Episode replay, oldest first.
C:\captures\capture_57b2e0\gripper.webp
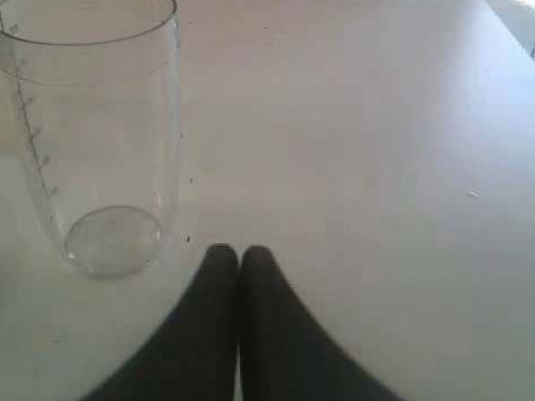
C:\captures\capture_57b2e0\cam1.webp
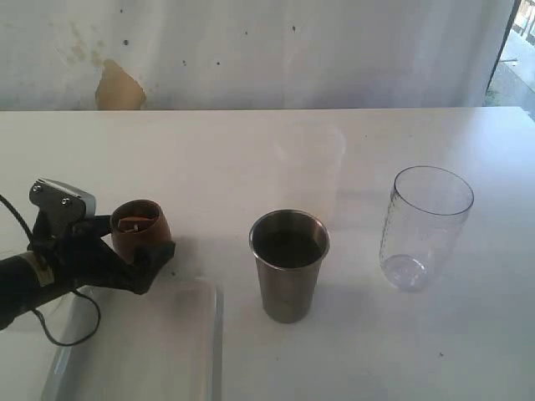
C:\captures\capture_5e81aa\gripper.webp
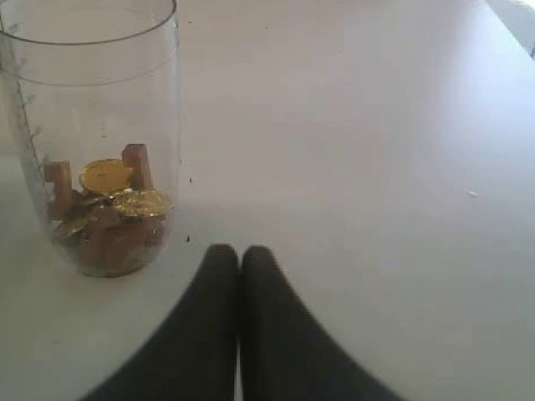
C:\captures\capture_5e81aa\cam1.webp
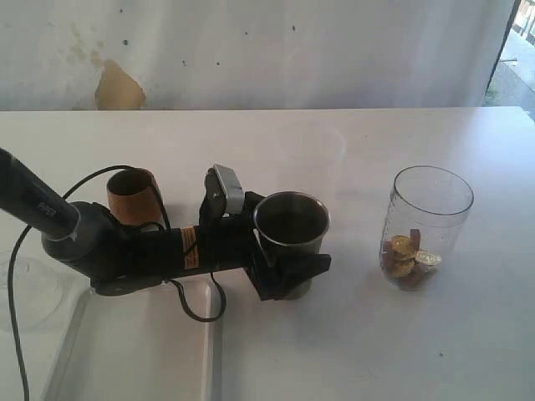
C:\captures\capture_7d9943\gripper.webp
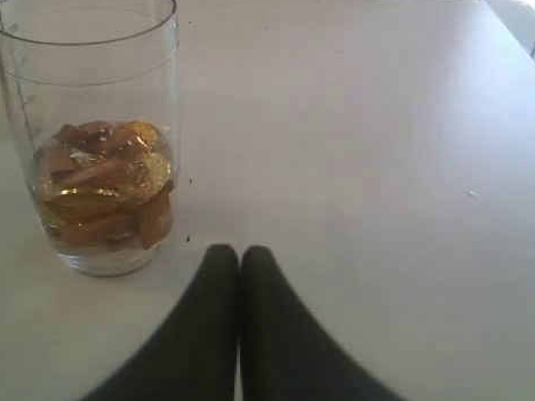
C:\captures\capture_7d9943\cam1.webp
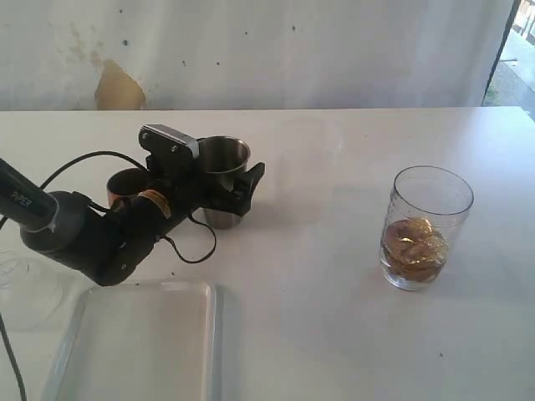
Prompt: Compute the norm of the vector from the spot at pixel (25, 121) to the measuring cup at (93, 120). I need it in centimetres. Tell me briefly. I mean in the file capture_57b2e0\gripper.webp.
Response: About 3.2 cm.

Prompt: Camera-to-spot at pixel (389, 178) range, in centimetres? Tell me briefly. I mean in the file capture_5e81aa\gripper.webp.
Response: Somewhere near 42.7 cm.

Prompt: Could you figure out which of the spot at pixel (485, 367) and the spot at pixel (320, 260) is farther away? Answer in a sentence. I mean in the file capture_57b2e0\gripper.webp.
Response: I'd go with the spot at pixel (320, 260).

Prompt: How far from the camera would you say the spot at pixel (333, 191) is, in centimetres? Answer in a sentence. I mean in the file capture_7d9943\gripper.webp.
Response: The depth is 41.1 cm.

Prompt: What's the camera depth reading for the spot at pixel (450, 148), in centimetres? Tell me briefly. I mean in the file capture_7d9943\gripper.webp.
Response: Looks like 46.2 cm.

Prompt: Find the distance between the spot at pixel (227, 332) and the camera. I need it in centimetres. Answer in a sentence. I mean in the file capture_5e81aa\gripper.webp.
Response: It's 8.6 cm away.

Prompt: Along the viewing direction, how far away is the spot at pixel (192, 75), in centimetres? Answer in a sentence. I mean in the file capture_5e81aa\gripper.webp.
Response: That's 53.2 cm.

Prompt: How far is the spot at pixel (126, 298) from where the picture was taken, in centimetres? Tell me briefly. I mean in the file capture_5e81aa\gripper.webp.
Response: Approximately 32.5 cm.

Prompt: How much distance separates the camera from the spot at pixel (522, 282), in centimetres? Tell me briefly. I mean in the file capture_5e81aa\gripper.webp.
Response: Roughly 35.7 cm from the viewpoint.

